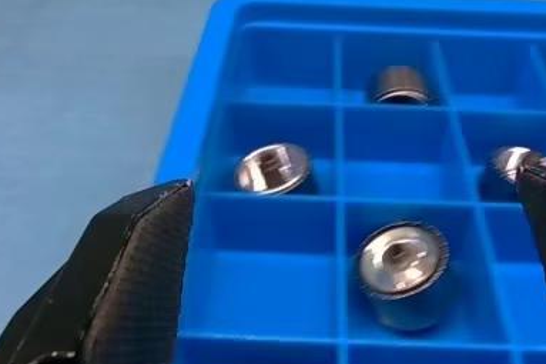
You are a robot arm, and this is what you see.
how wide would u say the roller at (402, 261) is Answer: ~1.3 inches
